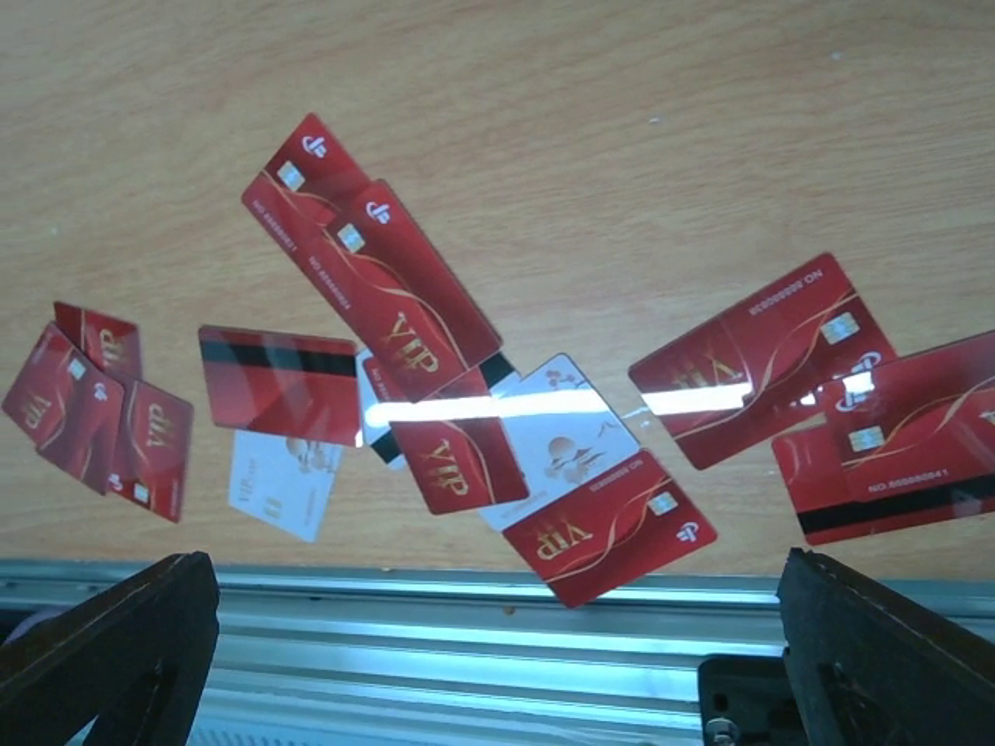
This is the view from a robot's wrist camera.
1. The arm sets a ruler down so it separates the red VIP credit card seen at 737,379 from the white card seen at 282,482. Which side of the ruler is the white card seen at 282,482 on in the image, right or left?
Left.
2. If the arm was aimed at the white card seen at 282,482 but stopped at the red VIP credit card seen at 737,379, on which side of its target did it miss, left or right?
Right.
